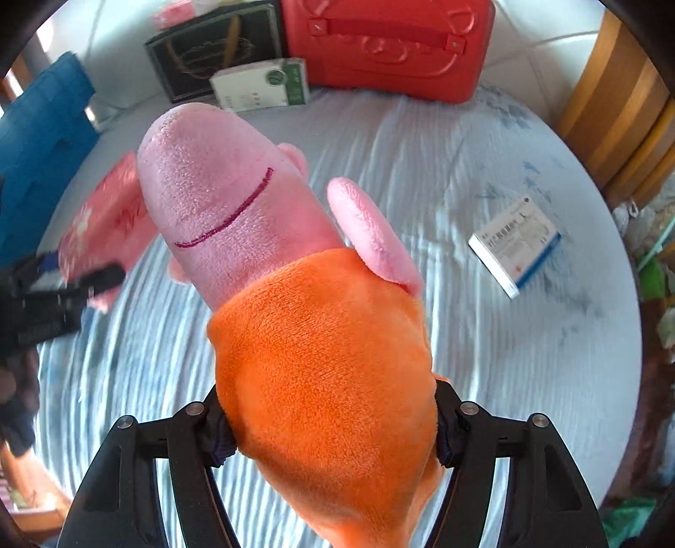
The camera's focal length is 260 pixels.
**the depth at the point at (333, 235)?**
9.6 cm

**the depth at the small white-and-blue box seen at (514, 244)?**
20.8 cm

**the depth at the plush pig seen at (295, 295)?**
7.8 cm

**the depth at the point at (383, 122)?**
29.6 cm

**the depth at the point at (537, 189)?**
25.5 cm

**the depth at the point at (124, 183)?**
13.6 cm

